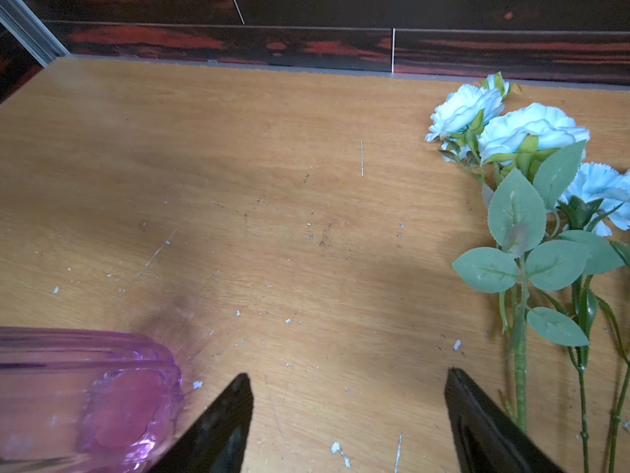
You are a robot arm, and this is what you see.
(1) What is the projected distance from the fingertips to the purple vase along the approach direction in metres?
Solution: about 0.029 meters
(2) Teleop here — fingers closer to the blue flower at x=599, y=183 or the green stem at x=620, y=401?
Solution: the green stem
(3) By how much, and which way, is the purple vase off to the side of the gripper in metres?
Solution: left 0.162 meters
